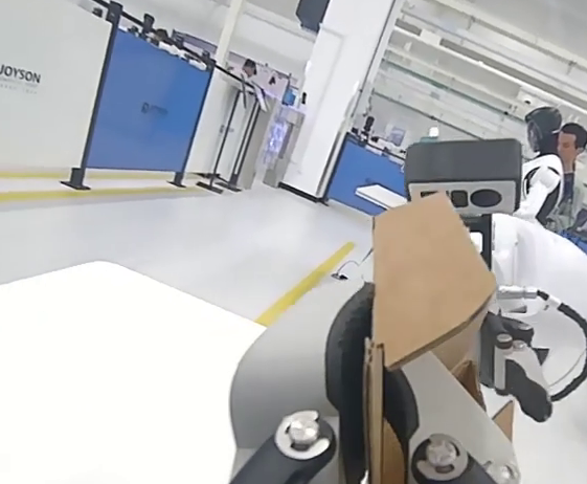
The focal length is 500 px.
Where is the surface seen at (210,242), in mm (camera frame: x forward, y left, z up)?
(3586, 552, -10)

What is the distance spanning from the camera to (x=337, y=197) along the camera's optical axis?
6185mm

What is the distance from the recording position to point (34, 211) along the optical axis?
288.4 cm

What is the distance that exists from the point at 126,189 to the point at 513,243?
12.892 ft

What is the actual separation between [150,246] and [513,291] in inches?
111.82

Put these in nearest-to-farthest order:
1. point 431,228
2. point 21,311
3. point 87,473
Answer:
point 431,228
point 87,473
point 21,311

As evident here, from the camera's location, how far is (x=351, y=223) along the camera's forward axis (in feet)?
19.38

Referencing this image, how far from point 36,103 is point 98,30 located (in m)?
0.54

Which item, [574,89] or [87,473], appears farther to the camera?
[574,89]

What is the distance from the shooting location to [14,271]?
2.13 m

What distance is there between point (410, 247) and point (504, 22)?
6821mm

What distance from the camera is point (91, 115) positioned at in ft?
10.93

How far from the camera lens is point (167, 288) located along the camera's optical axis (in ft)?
2.64

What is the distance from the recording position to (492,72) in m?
6.09

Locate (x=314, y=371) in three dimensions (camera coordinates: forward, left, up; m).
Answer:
(0.106, -0.004, -0.028)

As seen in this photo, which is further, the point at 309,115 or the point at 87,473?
the point at 309,115

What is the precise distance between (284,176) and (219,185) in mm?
864

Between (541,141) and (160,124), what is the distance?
2698 mm

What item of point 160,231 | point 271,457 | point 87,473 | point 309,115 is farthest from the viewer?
point 309,115

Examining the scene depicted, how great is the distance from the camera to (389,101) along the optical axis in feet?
21.38

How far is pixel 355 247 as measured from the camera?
4.89 metres

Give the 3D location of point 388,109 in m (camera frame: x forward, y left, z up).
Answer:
(6.547, -1.216, 1.670)
